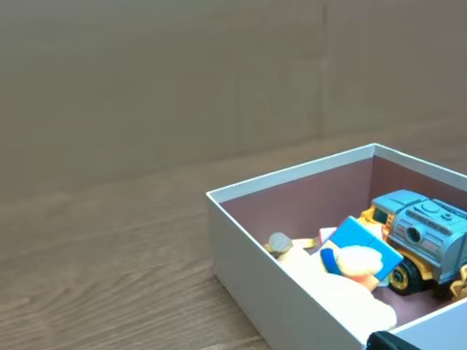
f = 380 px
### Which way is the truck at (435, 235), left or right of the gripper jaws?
right

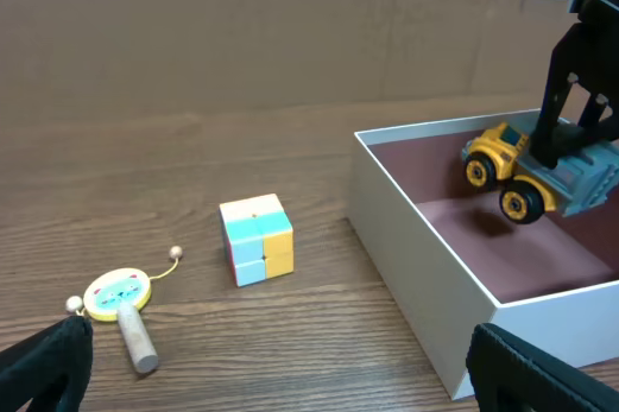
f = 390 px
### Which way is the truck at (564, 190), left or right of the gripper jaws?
right

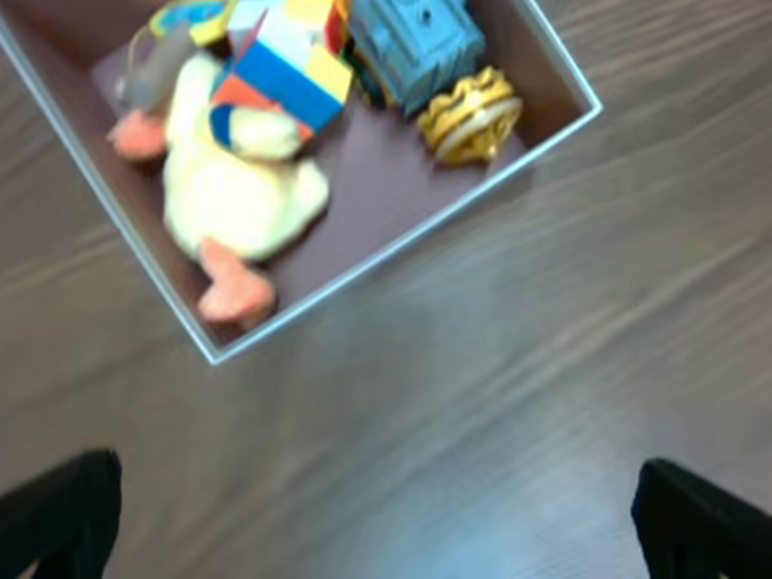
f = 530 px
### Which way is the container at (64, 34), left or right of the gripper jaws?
left

